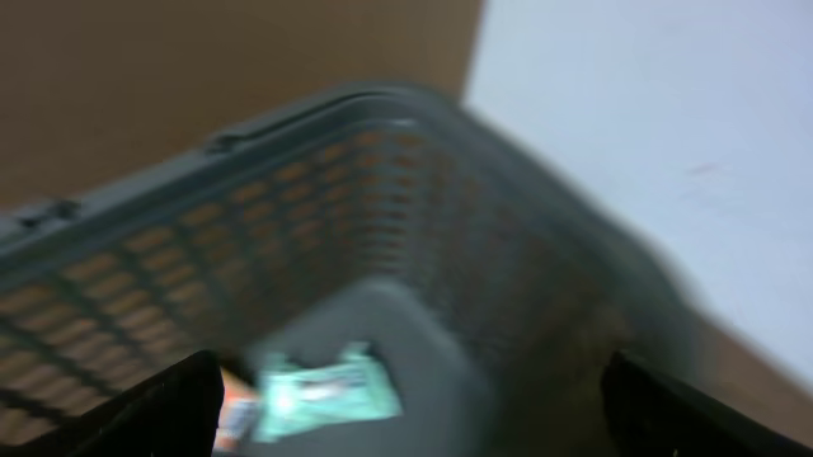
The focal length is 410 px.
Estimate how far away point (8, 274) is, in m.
0.232
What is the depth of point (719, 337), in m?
0.523
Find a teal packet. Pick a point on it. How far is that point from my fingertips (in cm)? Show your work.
Where the fingertips would meet: at (405, 375), depth ≈ 9.5 cm
Teal packet: at (337, 394), depth ≈ 40.1 cm
Ahead = object depth − fingertip depth = 40.1 − 9.5 = 30.6 cm
Right of the fingertips ≈ -6.9 cm
Down from the fingertips ≈ 12.7 cm
Distance = √(ahead² + right² + down²) = √(30.6² + (-6.9)² + 12.7²) = 33.8 cm
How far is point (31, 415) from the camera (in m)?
0.302
